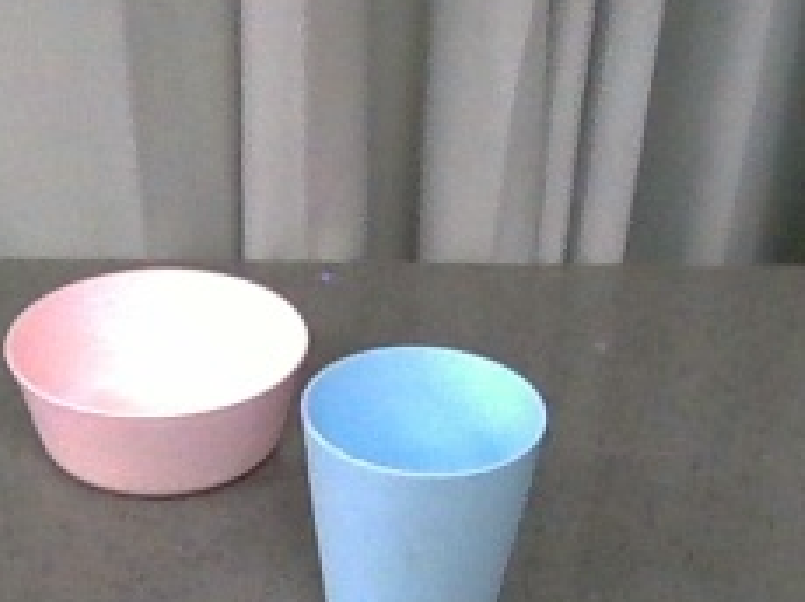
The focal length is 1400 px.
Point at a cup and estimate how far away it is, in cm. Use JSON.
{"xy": [425, 439], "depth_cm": 48.7}
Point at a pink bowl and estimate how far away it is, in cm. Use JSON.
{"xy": [152, 372], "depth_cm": 61.9}
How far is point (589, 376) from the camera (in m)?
0.639
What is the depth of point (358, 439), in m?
0.480
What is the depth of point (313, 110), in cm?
68.1
